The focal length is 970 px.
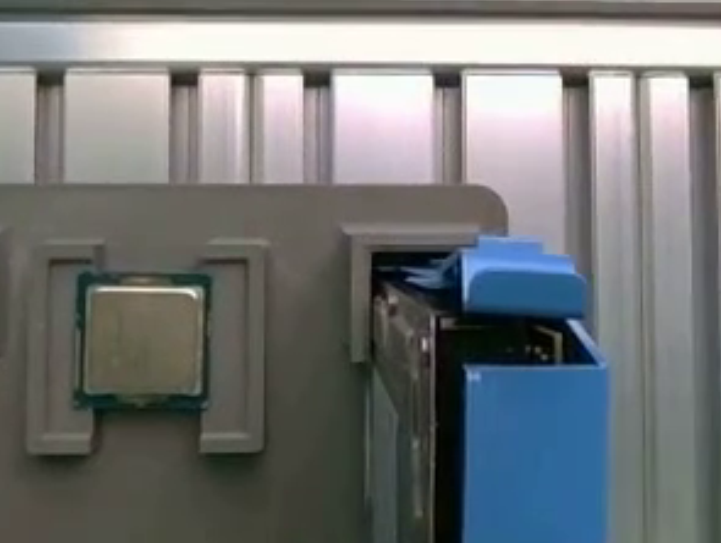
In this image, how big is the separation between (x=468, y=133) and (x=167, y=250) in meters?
0.095

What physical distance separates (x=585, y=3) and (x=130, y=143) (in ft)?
0.476

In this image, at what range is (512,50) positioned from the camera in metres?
0.292

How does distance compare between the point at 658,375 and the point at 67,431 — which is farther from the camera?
the point at 658,375

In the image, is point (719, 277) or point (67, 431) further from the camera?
point (719, 277)

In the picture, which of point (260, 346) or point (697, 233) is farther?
point (697, 233)

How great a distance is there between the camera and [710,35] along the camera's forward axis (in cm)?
29.4

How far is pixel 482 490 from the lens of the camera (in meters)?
0.133

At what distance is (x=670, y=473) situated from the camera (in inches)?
11.69

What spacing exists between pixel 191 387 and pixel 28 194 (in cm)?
7.3

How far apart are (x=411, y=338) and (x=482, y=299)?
1.01 inches

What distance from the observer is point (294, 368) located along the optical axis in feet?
0.929

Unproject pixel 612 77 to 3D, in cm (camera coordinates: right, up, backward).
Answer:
(7.8, 6.0, -29.3)

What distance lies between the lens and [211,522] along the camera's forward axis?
0.284 metres

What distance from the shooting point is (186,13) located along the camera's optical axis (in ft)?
0.959

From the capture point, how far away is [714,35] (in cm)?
29.4

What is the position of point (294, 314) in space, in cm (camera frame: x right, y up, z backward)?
(-1.9, -1.2, -28.3)

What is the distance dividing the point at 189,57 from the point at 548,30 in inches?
4.34

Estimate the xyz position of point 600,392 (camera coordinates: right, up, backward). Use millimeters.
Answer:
(33, -17, -135)

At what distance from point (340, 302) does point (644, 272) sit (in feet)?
0.309

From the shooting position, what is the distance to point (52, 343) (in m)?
0.274
